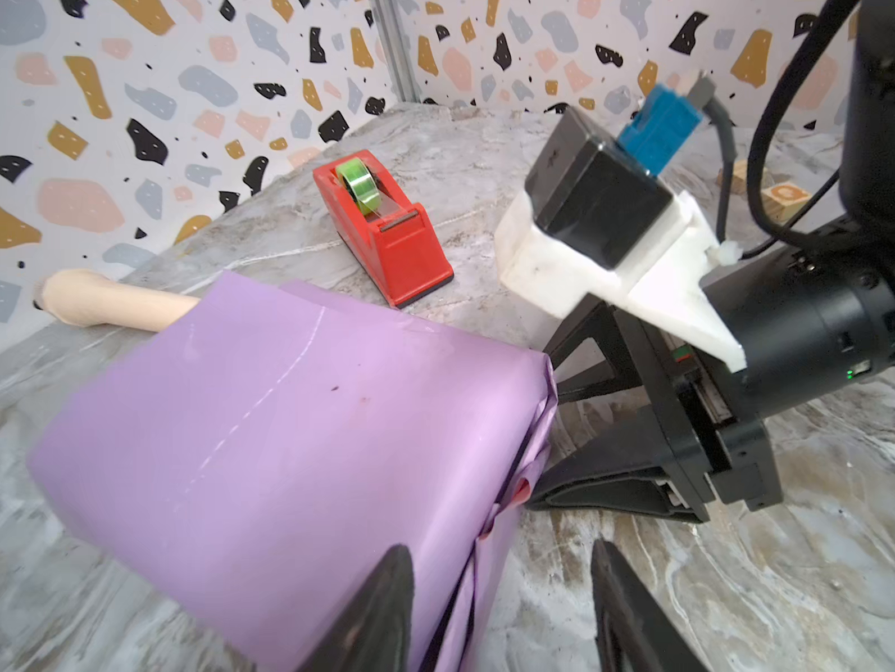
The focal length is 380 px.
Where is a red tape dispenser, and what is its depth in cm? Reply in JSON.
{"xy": [385, 228], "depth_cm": 27.8}
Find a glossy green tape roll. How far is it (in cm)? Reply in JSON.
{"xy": [351, 171], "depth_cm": 31.9}
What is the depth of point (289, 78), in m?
0.539
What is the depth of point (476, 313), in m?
0.304
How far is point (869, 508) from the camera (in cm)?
18.6
